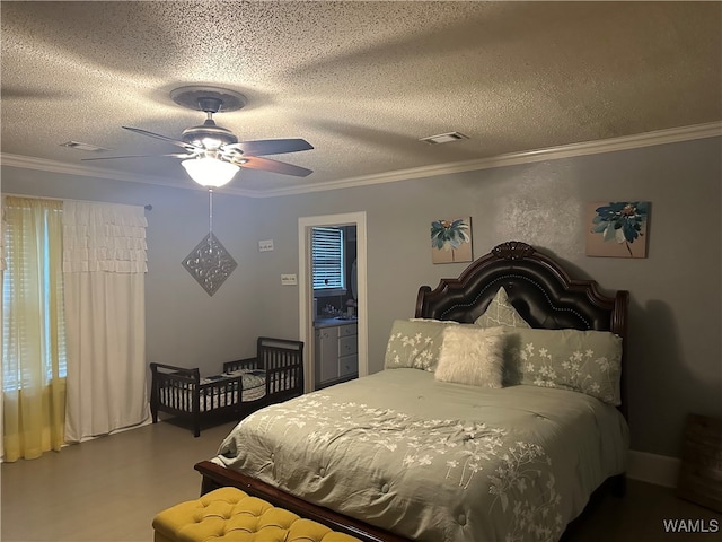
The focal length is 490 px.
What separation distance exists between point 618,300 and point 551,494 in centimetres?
163

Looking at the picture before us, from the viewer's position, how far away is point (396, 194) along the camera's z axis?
184 inches

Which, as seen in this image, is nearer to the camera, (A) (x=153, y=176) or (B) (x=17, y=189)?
(B) (x=17, y=189)

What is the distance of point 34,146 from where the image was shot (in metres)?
3.53

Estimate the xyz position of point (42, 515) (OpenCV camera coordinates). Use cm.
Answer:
(-193, 148, 299)

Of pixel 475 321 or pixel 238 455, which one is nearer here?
pixel 238 455

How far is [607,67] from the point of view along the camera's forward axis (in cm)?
221

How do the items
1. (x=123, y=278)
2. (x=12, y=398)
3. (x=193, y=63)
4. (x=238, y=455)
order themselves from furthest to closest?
(x=123, y=278), (x=12, y=398), (x=238, y=455), (x=193, y=63)

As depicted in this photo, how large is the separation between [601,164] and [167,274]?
400 centimetres

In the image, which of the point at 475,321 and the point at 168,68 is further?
the point at 475,321

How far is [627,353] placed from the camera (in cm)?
345

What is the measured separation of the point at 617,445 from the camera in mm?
3041

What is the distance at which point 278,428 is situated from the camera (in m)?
2.60

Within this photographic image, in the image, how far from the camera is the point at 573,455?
2475 millimetres

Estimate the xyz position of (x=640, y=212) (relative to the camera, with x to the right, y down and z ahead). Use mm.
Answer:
(1932, -402, 3414)

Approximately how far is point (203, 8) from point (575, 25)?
1.35m

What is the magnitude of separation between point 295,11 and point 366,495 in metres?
1.93

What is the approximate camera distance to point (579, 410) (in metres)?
2.78

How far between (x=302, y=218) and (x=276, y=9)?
3.76 meters

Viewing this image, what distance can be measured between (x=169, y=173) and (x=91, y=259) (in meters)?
1.03

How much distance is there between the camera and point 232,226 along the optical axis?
559 cm

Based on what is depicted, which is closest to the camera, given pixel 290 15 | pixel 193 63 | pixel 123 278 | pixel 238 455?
pixel 290 15

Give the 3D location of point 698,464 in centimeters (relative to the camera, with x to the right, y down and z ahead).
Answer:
(212, 121, 309)
